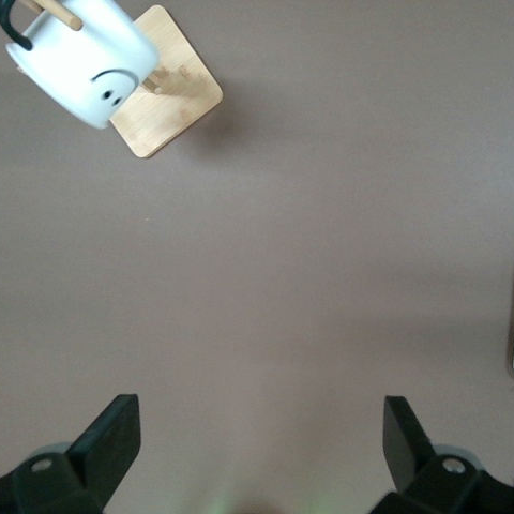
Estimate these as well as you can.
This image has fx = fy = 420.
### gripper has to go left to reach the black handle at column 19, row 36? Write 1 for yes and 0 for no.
1

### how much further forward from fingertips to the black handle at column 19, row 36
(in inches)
Roughly 6.3 in

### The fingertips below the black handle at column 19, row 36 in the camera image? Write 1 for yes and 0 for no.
1

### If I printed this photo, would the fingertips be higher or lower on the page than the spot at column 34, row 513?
Higher

